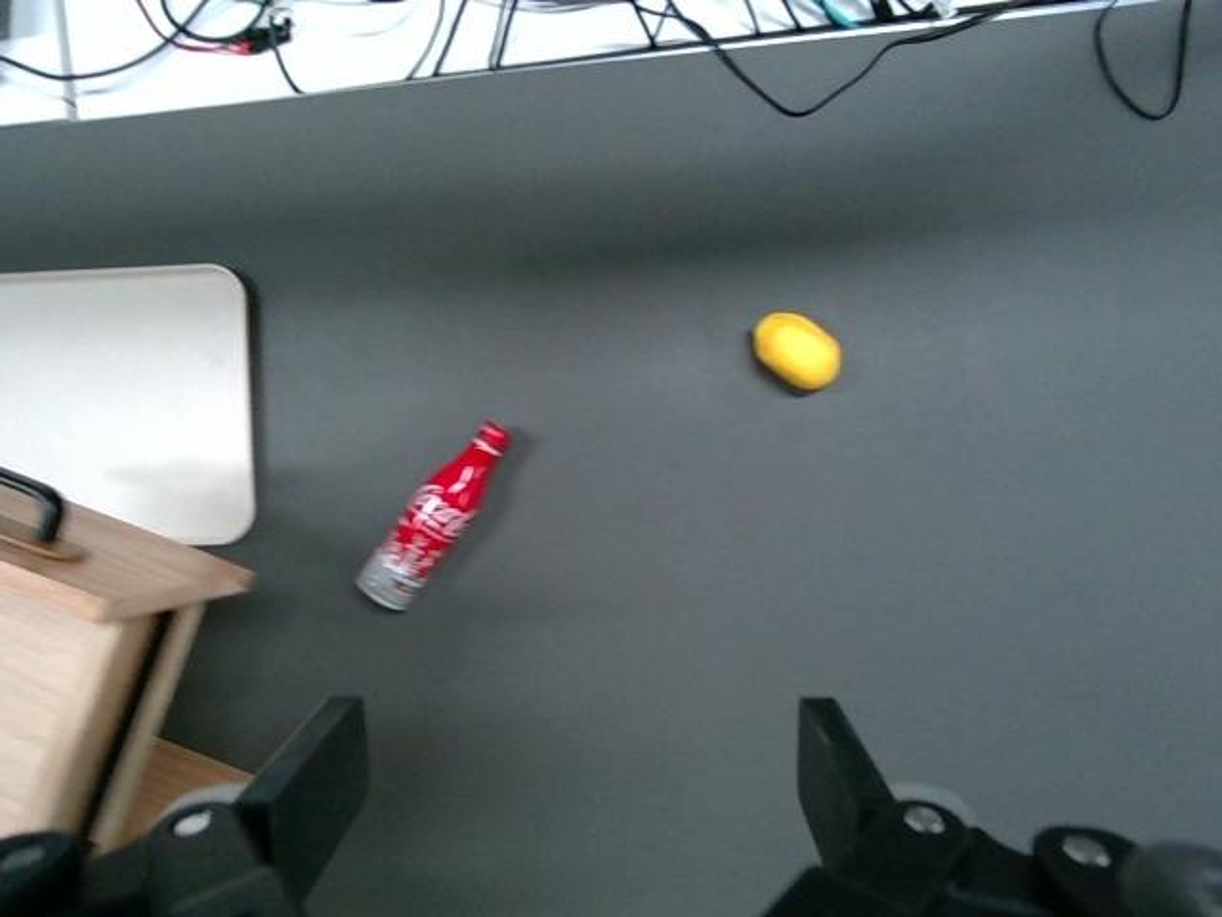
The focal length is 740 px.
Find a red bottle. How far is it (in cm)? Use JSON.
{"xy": [443, 507], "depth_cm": 65.0}
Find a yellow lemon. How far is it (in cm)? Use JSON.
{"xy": [795, 348], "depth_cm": 64.8}
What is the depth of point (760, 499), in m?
0.692
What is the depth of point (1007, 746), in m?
0.689
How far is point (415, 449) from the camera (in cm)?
70.4
